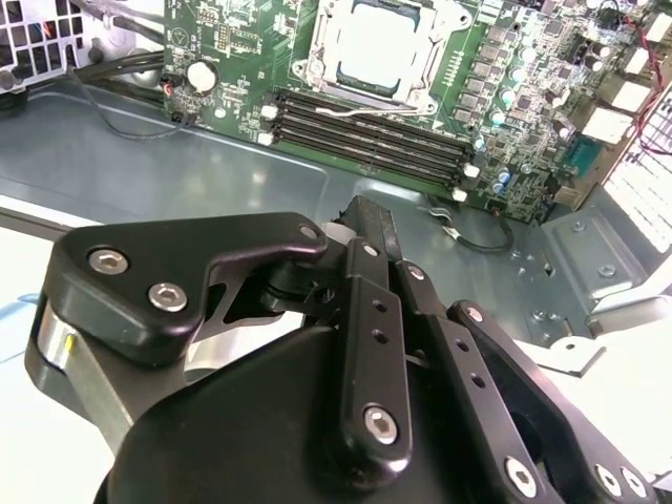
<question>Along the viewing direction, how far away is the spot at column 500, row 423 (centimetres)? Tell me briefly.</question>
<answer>The camera is separated from the spot at column 500, row 423 by 7.6 centimetres.</answer>
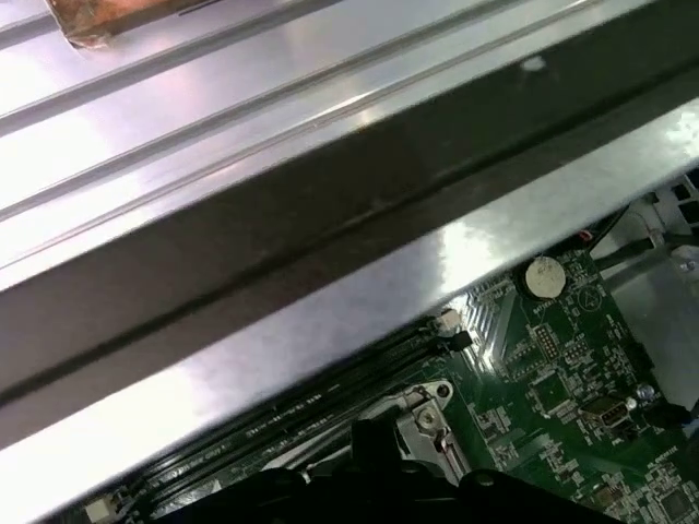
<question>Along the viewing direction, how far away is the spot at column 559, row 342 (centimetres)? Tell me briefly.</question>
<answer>The camera is separated from the spot at column 559, row 342 by 20.3 centimetres.</answer>
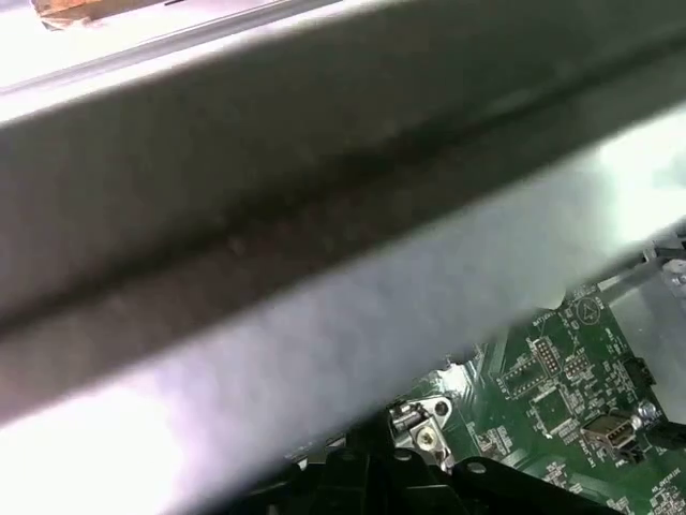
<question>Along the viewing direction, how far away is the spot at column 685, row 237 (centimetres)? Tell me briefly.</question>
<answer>The camera is separated from the spot at column 685, row 237 by 21.8 centimetres.</answer>
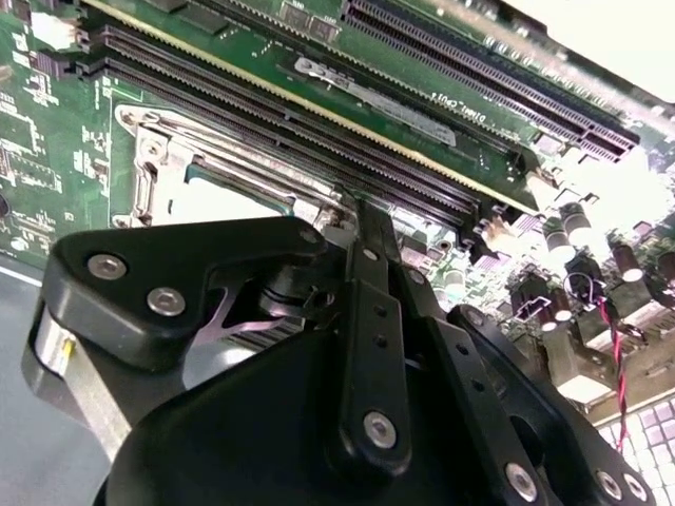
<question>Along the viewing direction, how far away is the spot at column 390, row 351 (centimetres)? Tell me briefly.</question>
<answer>The camera is separated from the spot at column 390, row 351 by 8.2 centimetres.</answer>
